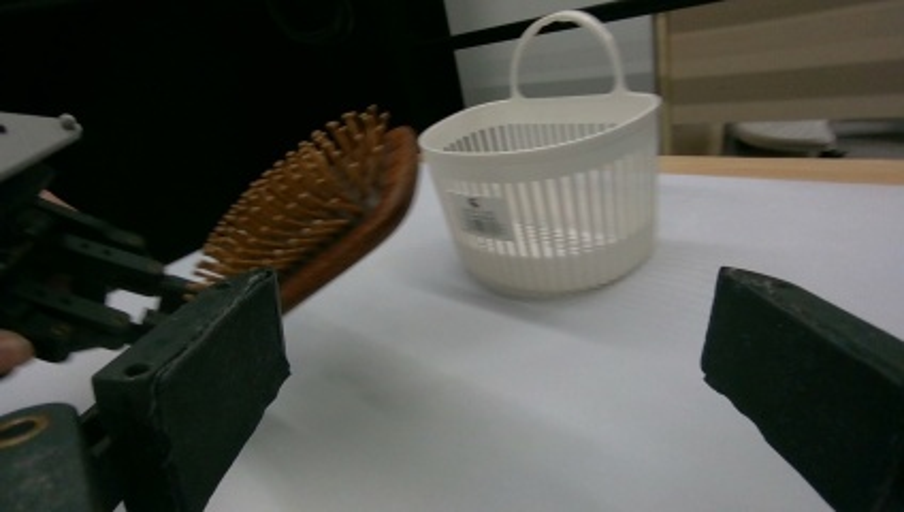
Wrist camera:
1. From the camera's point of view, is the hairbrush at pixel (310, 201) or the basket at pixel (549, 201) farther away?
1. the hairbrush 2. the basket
2.
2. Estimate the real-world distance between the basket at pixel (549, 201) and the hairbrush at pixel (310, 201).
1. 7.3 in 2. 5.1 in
2.
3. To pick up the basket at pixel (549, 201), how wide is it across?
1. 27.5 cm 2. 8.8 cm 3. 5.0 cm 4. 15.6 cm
4.
